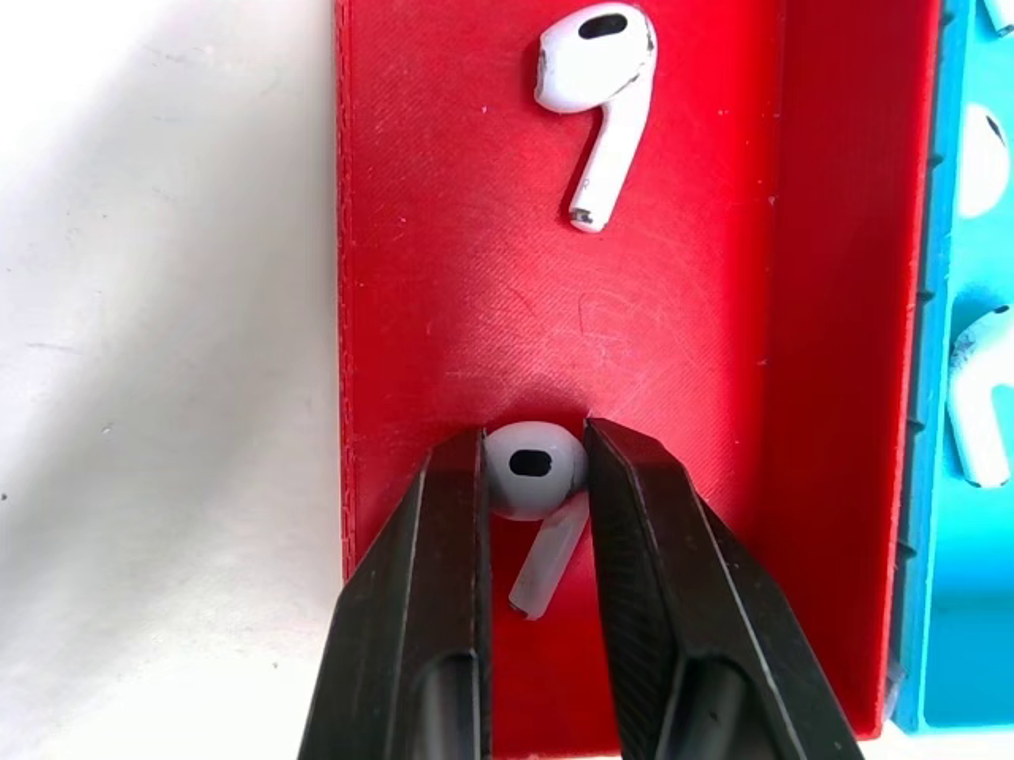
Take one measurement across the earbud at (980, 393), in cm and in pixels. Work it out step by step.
Actual size: about 3.3 cm
Edge pixels: (977, 483), (983, 317)
Size in pixels = sqrt((983 - 977)^2 + (483 - 317)^2) = 166 px
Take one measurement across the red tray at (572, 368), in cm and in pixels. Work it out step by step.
Actual size: about 8.5 cm
Edge pixels: (341, 368), (907, 368)
Size in pixels = 907 - 341 = 566 px
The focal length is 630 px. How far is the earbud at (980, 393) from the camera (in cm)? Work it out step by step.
Depth = focal length * actual size / size in pixels = 630 * 3.3 / 166 = 12.5 cm
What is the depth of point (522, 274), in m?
0.10
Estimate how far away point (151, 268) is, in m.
0.10
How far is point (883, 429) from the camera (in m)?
0.09
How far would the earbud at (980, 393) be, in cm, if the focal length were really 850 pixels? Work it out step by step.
Depth = focal length * actual size / size in pixels = 850 * 3.3 / 166 = 16.9 cm
